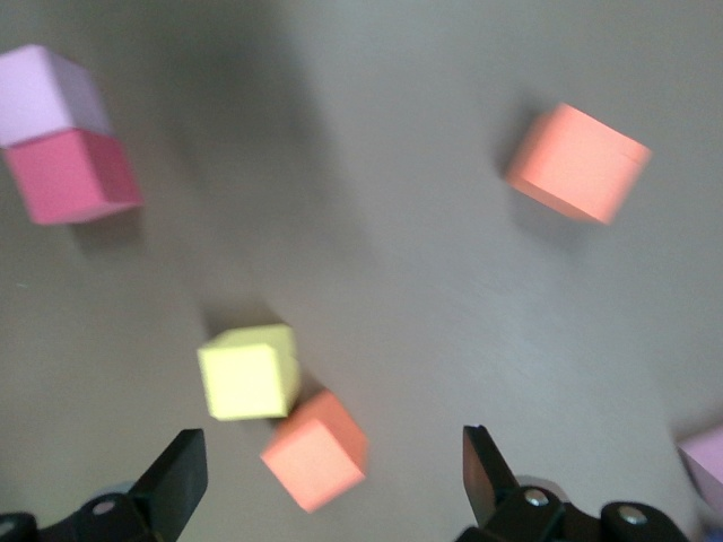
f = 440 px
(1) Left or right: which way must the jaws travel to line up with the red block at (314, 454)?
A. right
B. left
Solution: B. left
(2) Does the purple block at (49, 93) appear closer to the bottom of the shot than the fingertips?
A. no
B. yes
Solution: A. no
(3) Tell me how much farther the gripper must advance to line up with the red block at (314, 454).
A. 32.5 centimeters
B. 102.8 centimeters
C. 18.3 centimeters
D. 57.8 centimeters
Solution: C. 18.3 centimeters
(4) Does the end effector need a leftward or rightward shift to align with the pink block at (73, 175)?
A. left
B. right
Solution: A. left
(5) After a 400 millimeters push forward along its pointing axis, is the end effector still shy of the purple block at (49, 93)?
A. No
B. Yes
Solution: A. No
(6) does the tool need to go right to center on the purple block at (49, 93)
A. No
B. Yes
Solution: A. No
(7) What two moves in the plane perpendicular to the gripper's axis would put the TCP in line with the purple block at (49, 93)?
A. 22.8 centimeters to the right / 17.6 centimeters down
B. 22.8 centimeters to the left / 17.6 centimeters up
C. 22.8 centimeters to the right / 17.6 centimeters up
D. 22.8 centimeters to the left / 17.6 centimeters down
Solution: B. 22.8 centimeters to the left / 17.6 centimeters up
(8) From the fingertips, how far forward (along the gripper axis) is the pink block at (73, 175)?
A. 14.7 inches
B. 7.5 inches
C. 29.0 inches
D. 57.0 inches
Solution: B. 7.5 inches
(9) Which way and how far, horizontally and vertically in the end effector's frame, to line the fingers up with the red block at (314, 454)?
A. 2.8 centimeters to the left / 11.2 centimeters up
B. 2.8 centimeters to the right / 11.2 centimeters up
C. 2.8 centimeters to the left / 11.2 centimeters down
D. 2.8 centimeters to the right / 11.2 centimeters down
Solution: C. 2.8 centimeters to the left / 11.2 centimeters down
